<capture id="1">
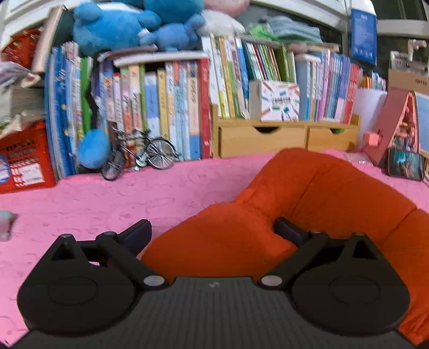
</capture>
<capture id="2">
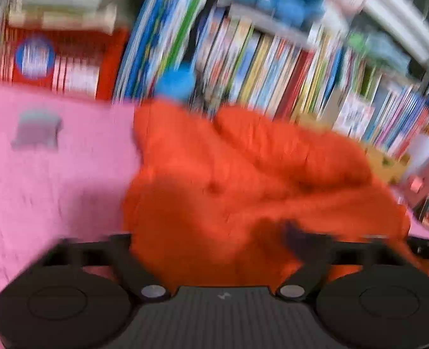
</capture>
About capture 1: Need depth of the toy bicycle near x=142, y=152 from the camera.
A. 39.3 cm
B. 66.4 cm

A.

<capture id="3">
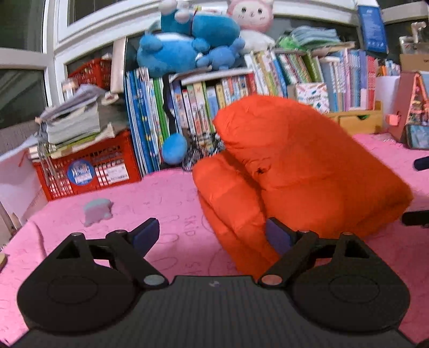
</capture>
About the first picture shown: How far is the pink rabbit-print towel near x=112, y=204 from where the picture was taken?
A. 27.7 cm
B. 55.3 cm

A.

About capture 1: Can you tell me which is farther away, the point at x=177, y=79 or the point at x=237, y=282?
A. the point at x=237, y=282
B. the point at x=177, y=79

B.

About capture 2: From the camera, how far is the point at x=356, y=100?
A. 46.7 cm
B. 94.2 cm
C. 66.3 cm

A.

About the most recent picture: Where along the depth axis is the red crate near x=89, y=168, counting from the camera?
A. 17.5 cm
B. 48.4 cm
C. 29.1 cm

B.

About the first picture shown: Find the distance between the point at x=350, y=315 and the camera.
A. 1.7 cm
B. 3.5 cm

B.

